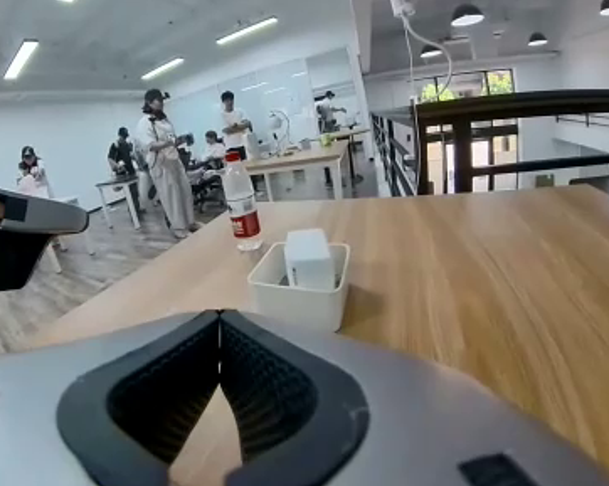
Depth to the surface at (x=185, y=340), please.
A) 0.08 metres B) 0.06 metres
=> A) 0.08 metres
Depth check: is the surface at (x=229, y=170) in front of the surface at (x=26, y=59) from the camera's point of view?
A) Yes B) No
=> A) Yes
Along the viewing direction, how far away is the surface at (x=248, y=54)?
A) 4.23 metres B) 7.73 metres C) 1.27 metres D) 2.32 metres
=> A) 4.23 metres
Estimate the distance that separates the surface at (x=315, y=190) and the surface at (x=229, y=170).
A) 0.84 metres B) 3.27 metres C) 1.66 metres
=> B) 3.27 metres
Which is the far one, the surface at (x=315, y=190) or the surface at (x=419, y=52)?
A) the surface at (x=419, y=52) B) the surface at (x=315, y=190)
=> A) the surface at (x=419, y=52)
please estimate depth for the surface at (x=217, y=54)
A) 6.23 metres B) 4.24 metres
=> B) 4.24 metres
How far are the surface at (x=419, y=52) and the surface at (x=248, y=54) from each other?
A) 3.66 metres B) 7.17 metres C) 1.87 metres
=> A) 3.66 metres
